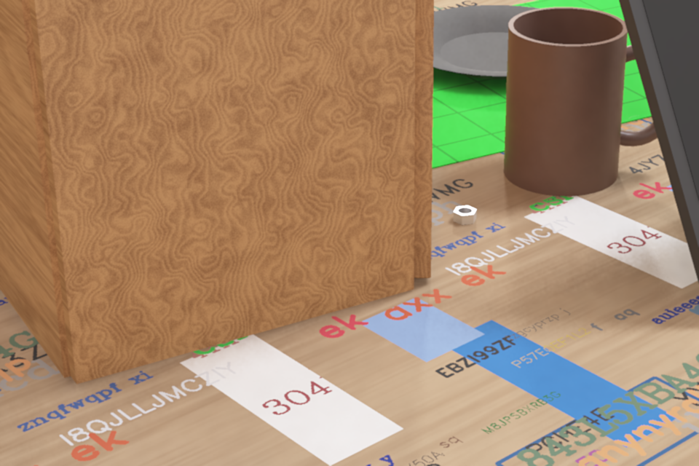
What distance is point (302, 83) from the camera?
2.616 ft

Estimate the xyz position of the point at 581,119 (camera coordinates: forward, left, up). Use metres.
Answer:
(0.974, -0.145, 0.071)

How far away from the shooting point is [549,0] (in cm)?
134.6

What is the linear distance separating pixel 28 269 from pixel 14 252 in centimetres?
2.4

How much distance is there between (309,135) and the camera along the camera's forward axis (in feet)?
2.664

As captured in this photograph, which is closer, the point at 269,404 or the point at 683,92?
the point at 269,404

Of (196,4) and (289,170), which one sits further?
(289,170)

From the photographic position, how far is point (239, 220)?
2.663 feet

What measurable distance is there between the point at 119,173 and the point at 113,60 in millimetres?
59

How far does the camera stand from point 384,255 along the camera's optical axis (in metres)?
0.868

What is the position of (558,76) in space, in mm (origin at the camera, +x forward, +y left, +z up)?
(962, -129, 96)

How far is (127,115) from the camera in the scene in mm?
756

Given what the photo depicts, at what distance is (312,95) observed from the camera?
0.803 metres

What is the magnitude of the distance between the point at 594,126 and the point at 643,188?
59 millimetres

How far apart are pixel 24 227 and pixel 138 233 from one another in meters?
0.068

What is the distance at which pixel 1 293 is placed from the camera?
893 millimetres
